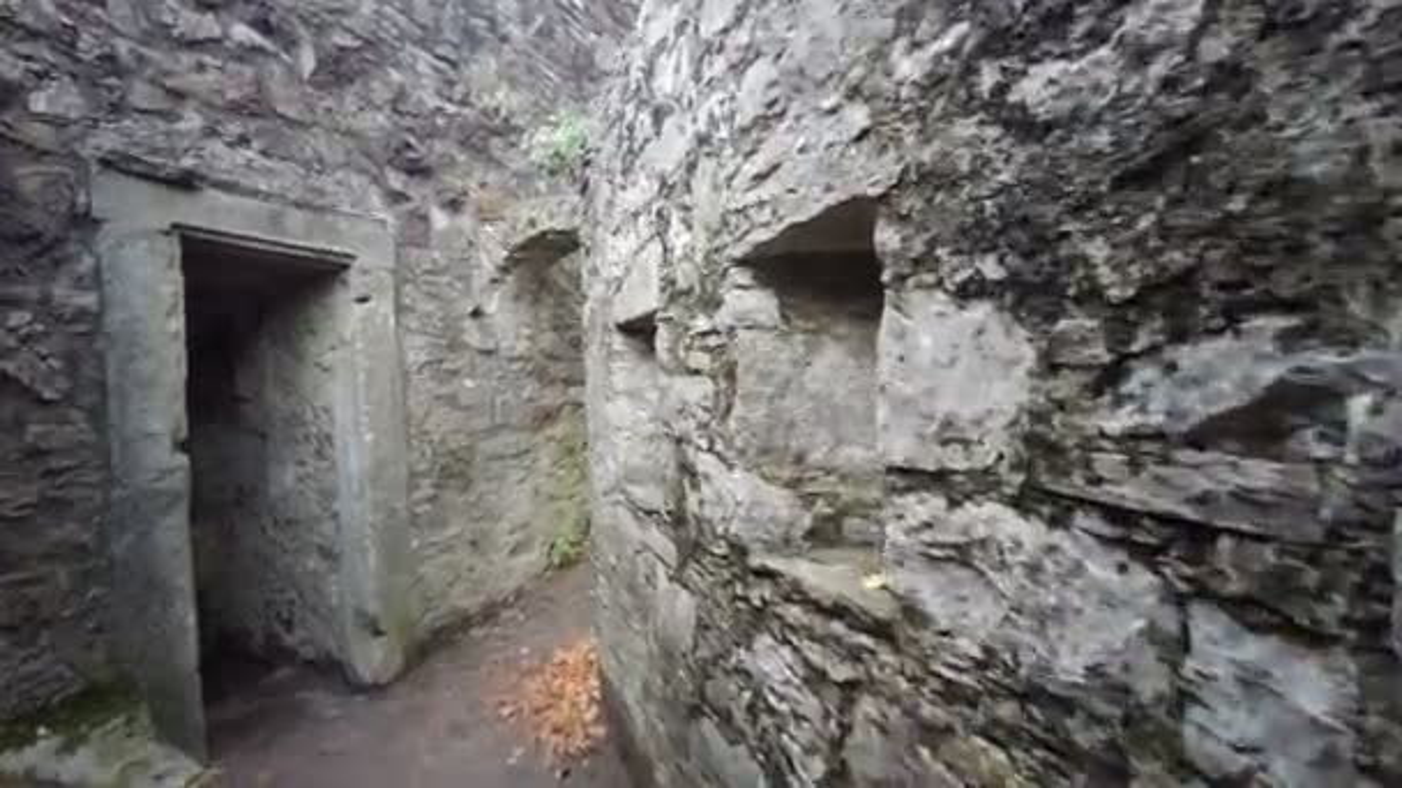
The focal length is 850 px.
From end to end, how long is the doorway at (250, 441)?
Maybe 2.19 m.
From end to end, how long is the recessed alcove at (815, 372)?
Maybe 0.60 m.
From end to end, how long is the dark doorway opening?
Maybe 1.78 m.
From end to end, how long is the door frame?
Maybe 1.74 m.
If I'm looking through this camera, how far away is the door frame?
2.60 m, roughly.
